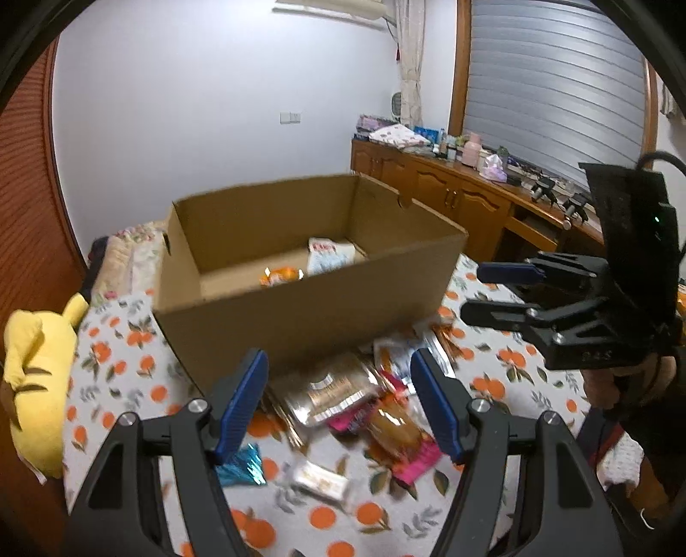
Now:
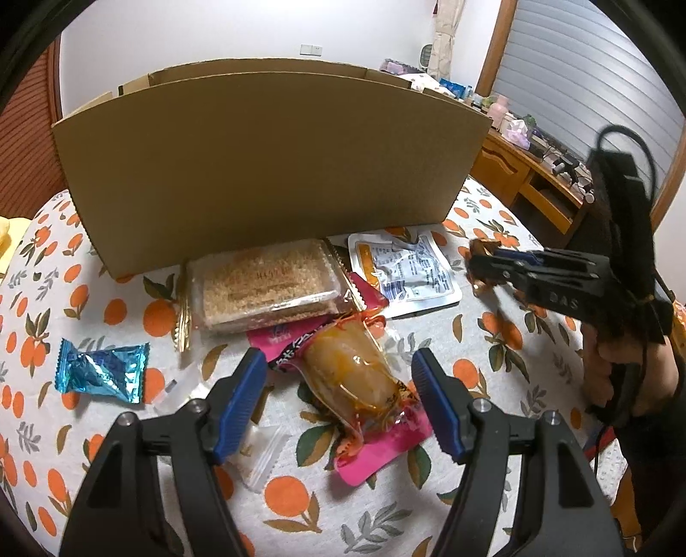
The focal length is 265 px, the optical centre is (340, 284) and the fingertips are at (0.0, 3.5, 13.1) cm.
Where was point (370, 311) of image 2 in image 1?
[398, 392]
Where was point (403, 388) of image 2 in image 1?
[424, 432]
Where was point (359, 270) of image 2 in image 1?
[385, 367]
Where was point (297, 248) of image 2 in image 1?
[341, 361]
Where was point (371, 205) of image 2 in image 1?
[385, 319]
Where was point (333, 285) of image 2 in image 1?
[373, 381]
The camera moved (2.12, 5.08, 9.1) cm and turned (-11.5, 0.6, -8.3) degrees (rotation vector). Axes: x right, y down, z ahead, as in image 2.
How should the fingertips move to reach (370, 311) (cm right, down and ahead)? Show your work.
In image 1: (398, 392)
Lens distortion: too large to triangulate
Depth ≈ 15.0 cm
Right of the camera = (x − centre x) × depth / focal length = (370 − 340) × 15.0 / 265 = 1.7 cm
Down from the camera = (y − centre y) × depth / focal length = (311 − 284) × 15.0 / 265 = 1.5 cm
From the fingertips = (right, down, depth) − fingertips = (1.7, 1.5, 15.0) − (0.0, 3.5, 13.1) = (1.7, -2.0, 1.9) cm
Between the fingers? no
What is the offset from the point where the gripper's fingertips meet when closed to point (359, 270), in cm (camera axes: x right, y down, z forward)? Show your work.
In image 1: (385, 367)
Lens distortion: too large to triangulate
Depth ≈ 17.9 cm
Right of the camera = (x − centre x) × depth / focal length = (359 − 340) × 17.9 / 265 = 1.3 cm
Down from the camera = (y − centre y) × depth / focal length = (270 − 284) × 17.9 / 265 = -0.9 cm
From the fingertips = (right, down, depth) − fingertips = (1.3, -0.9, 17.9) − (0.0, 3.5, 13.1) = (1.3, -4.4, 4.8) cm
Between the fingers? no
